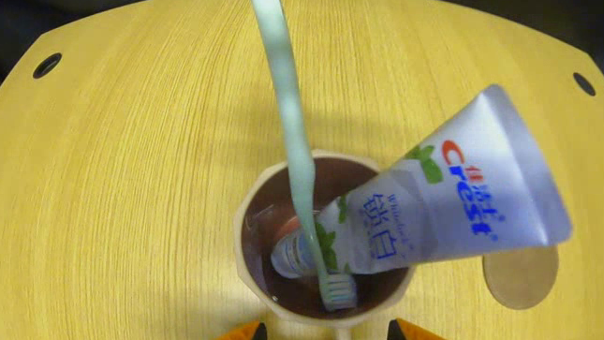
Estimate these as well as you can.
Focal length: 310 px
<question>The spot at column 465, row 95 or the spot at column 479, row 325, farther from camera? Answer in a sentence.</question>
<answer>Out of the spot at column 465, row 95 and the spot at column 479, row 325, the one further from the camera is the spot at column 465, row 95.</answer>
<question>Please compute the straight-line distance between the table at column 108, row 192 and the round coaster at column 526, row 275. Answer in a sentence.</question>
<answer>The straight-line distance between the table at column 108, row 192 and the round coaster at column 526, row 275 is 38 centimeters.</answer>
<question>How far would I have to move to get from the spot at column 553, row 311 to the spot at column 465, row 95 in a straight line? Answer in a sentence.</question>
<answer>The direct distance between the spot at column 553, row 311 and the spot at column 465, row 95 works out to 27 centimeters.</answer>
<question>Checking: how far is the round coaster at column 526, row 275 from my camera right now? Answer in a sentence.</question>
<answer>The scene depth at the round coaster at column 526, row 275 is 20 centimeters.</answer>
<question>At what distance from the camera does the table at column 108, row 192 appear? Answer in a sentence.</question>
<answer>Measured from the camera, the table at column 108, row 192 is 23 centimeters away.</answer>
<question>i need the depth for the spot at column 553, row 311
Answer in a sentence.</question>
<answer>The scene depth at the spot at column 553, row 311 is 18 centimeters.</answer>
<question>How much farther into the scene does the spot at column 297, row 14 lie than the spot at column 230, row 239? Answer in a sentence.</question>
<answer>Depth-wise, the spot at column 297, row 14 exceeds the spot at column 230, row 239 by 13 centimeters.</answer>
